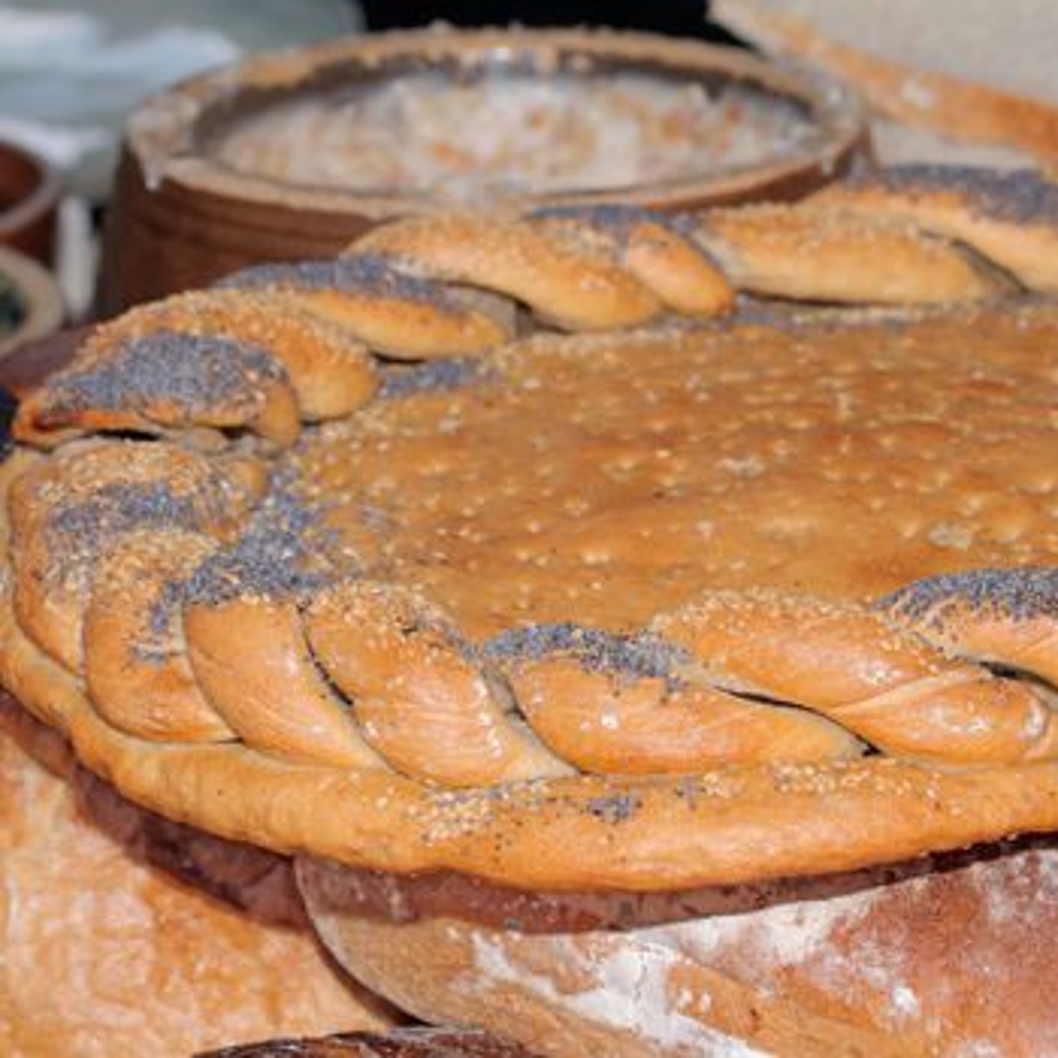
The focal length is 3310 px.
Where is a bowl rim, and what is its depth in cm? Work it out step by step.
Position in the image: (545, 49)
Opposite edges: (128, 122), (860, 104)
Size in pixels = √((860 − 128)² + (122 − 104)²) = 732 px
Actual size ≈ 21.4 cm
Distance = focal length × actual size / size in pixels = 3310 × 21.4 / 732 = 96.8 cm
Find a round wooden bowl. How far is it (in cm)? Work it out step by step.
Position in the image: (297, 225)
Opposite edges: (116, 188), (853, 98)
Size in pixels = √((853 − 116)² + (188 − 98)²) = 742 px
Actual size ≈ 20.6 cm
Distance = focal length × actual size / size in pixels = 3310 × 20.6 / 742 = 91.9 cm
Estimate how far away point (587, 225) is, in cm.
79.5
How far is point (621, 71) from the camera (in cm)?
102.3
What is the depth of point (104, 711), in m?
0.65
